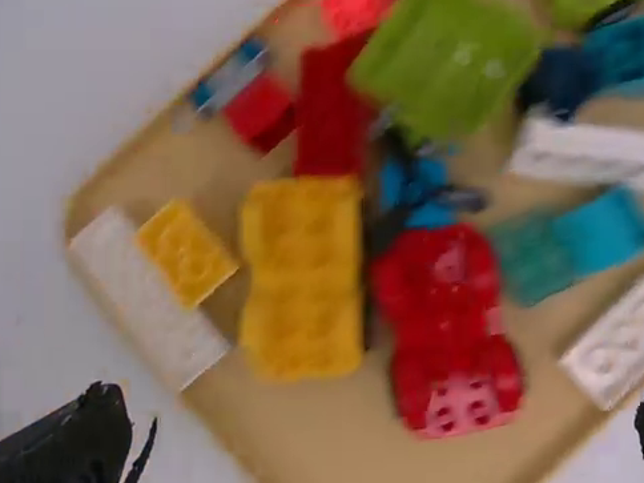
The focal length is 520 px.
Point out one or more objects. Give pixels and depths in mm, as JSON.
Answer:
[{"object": "small brick", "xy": [189, 252], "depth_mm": 271}, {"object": "yellow block", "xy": [301, 280], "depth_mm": 248}, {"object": "long brick", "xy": [152, 306], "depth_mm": 281}]

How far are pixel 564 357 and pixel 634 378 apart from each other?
35 mm

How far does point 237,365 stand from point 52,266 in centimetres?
11.9

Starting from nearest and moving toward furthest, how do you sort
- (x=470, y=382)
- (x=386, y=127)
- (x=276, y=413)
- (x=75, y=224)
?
(x=470, y=382) → (x=386, y=127) → (x=276, y=413) → (x=75, y=224)

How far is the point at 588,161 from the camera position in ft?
0.72

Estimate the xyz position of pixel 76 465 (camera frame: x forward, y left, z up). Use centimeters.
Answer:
(8.4, 3.7, -3.4)

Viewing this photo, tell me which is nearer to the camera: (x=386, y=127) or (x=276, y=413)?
(x=386, y=127)

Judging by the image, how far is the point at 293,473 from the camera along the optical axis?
0.898ft

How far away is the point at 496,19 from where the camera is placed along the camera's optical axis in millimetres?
222

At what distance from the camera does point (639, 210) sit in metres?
0.23

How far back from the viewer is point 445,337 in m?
0.24

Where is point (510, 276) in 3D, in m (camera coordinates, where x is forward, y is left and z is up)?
(0.247, -0.092, -0.017)

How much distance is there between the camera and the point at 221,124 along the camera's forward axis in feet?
0.96

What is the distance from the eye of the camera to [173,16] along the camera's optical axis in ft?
0.98

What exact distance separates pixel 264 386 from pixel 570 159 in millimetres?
191

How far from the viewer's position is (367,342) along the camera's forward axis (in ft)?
0.85

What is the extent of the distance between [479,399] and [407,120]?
0.434 ft

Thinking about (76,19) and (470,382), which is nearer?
(470,382)
